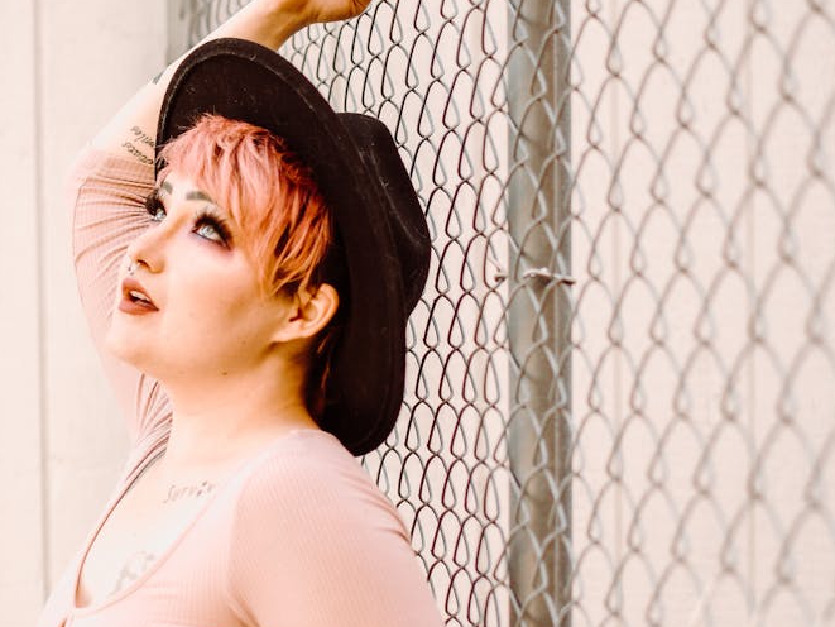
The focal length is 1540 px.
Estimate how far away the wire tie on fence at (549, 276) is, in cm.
149.9
